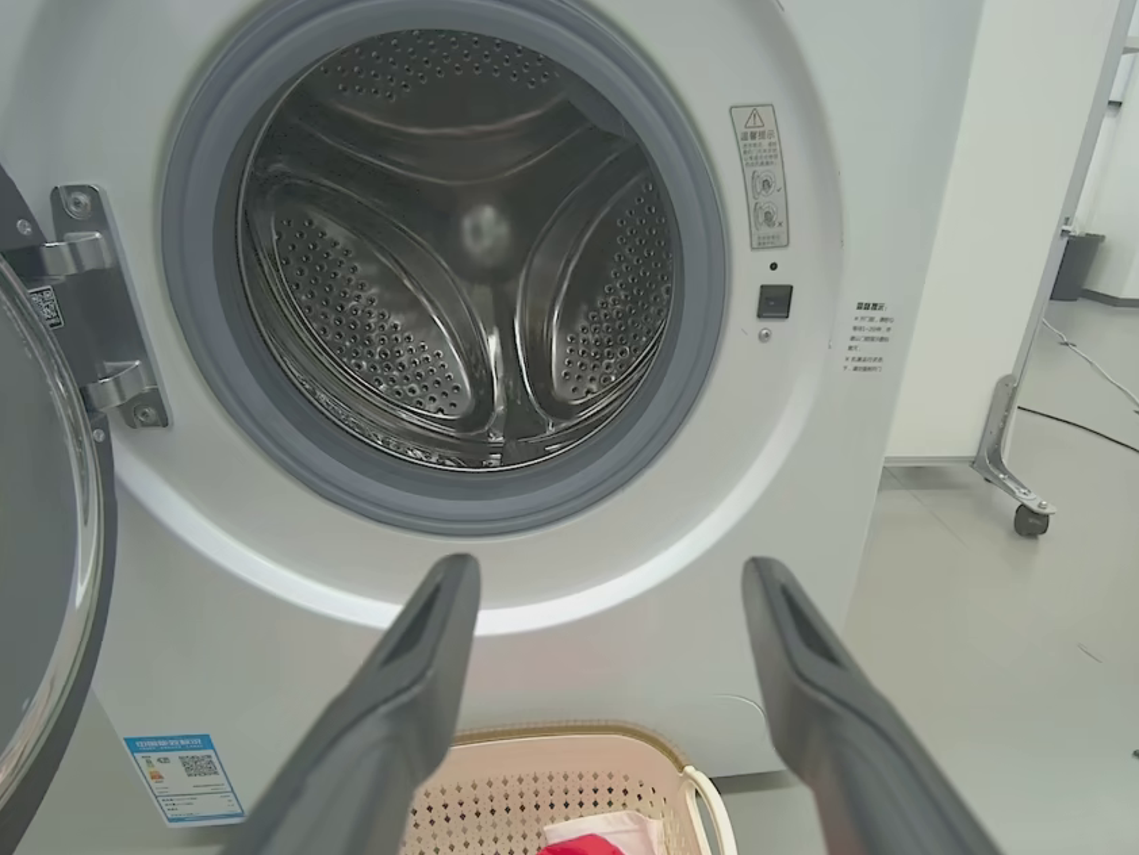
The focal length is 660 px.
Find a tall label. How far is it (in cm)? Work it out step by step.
Position in the image: (758, 175)
Opposite edges: (752, 106), (774, 247)
Apparent span = sqrt((774 - 752)^2 + (247 - 106)^2) = 143 px
Real span: about 7.7 cm
Depth = focal length * real span / apparent span = 660 * 7.7 / 143 = 35.5 cm
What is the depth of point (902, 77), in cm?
34.4
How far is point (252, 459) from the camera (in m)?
0.427
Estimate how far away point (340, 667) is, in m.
0.483
